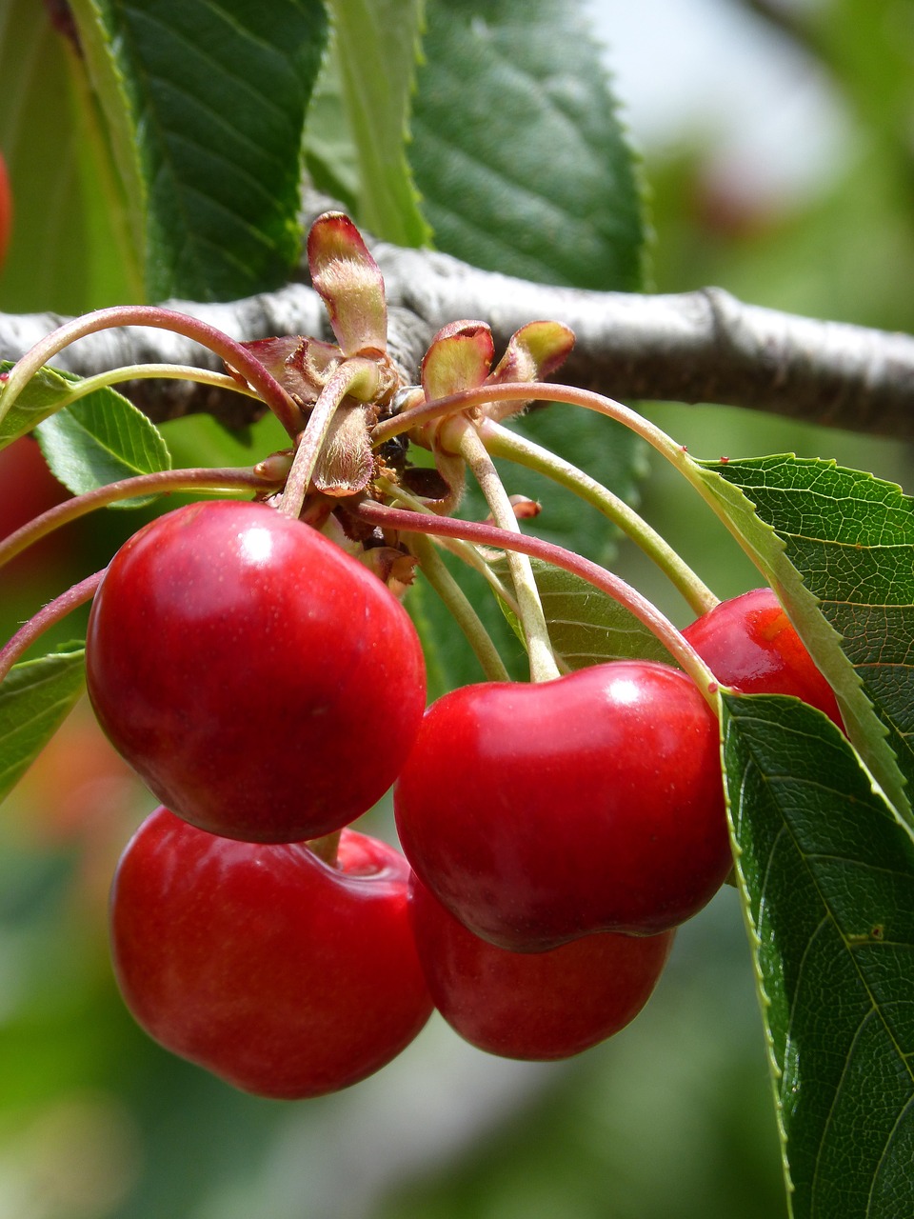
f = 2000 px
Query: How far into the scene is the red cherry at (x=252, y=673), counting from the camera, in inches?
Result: about 5.1 inches
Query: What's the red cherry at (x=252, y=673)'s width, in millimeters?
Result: about 23 millimeters
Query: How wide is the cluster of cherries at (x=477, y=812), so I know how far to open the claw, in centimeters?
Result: about 4.3 centimeters
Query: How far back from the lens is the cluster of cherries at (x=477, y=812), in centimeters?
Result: about 13.5 centimeters
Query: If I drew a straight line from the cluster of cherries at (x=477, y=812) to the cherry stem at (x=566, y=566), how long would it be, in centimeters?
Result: about 1.9 centimeters
